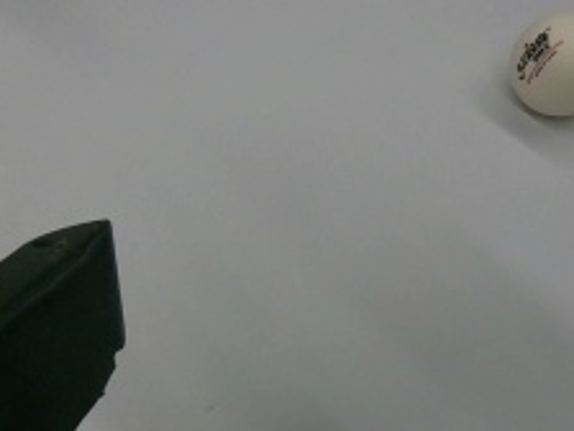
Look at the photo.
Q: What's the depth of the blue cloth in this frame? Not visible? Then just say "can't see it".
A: can't see it
Q: How far is the white ball from where the picture was taken? Not visible? Then just say "can't see it".
A: About 0.191 m.
Q: Length of the straight line joining the point at (190, 55) and the point at (183, 291)?
A: About 0.106 m.
